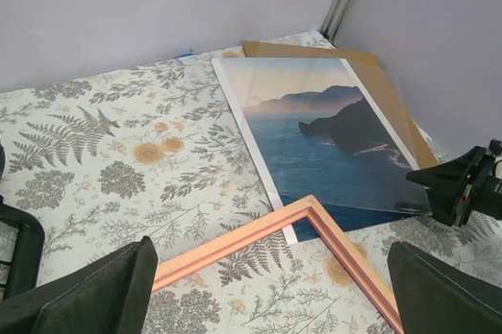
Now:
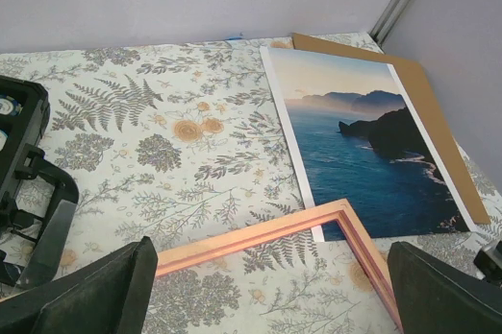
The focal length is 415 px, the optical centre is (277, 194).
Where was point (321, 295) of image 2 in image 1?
[301, 295]
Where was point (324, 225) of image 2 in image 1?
[295, 224]
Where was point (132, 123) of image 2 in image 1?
[91, 154]
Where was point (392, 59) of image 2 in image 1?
[345, 53]
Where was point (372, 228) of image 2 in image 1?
[344, 222]
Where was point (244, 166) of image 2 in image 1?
[209, 180]
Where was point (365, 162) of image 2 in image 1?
[329, 158]
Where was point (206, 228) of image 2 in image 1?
[178, 247]
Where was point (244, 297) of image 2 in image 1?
[224, 309]
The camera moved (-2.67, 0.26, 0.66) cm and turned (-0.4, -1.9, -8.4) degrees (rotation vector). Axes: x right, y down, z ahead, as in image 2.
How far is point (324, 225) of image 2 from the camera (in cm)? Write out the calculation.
Match in image 1: (295, 224)
Lens distortion: small
Corrected for the turn = (295, 224) rotated by (0.4, 1.9, 8.4) degrees = (304, 224)
Disparity in x = 304 - 324 = -20 px
Pixels from centre = 304 - 277 = 27 px
Depth = (focal length * move right - pixels from centre * move ahead) / disparity = (415 * (-2.67) - 27 * 0.66) / (-20) = (-1108.05 - 17.82) / (-20) = -1125.87 / (-20) = 56.3 cm
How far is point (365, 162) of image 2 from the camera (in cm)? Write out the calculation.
Match in image 1: (329, 158)
Lens distortion: small
Corrected for the turn = (329, 158) rotated by (0.4, 1.9, 8.4) degrees = (348, 164)
Disparity in x = 348 - 365 = -17 px
Pixels from centre = 348 - 277 = 71 px
Depth = (focal length * move right - pixels from centre * move ahead) / disparity = (415 * (-2.67) - 71 * 0.66) / (-17) = (-1108.05 - 46.86) / (-17) = -1154.91 / (-17) = 67.9 cm
